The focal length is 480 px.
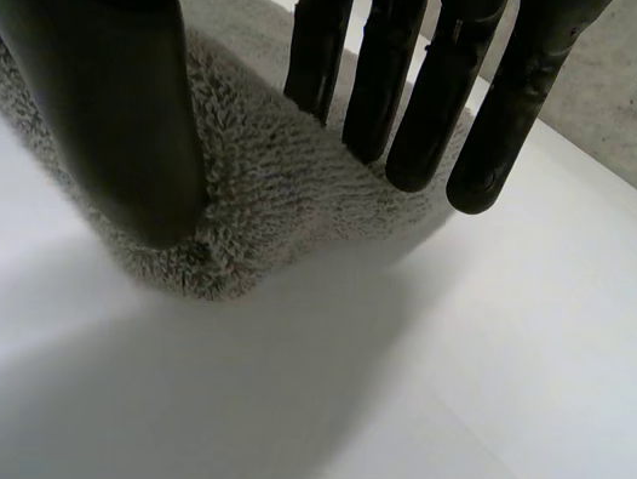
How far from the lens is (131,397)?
223 mm

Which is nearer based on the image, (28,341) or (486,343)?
(28,341)

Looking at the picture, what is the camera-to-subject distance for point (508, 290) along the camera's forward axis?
358 mm

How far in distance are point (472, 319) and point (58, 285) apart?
0.832ft

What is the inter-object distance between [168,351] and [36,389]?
0.058 meters

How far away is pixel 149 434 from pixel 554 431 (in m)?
0.233

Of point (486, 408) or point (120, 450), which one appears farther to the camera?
point (486, 408)

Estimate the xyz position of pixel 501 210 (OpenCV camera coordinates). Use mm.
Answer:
(163, -26, 420)

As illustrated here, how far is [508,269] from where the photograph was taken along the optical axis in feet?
1.225

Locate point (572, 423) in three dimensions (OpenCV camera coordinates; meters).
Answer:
(0.160, 0.116, 0.301)

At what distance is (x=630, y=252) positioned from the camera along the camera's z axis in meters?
0.457

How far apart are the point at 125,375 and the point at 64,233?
8.7 cm

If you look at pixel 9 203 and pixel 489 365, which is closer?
pixel 9 203

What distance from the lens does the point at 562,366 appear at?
32.9cm

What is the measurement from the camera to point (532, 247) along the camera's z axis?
1.319 feet

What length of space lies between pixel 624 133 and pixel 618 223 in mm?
141

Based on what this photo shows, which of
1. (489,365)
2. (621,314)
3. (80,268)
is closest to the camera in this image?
(80,268)

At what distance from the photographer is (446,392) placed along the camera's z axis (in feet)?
0.933

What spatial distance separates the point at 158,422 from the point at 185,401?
15mm

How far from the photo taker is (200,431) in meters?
0.225

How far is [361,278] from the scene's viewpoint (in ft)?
1.022

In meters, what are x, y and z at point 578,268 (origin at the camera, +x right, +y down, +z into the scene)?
(0.225, 0.025, 0.409)

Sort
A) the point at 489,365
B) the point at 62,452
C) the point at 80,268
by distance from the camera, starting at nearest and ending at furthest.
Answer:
the point at 62,452, the point at 80,268, the point at 489,365
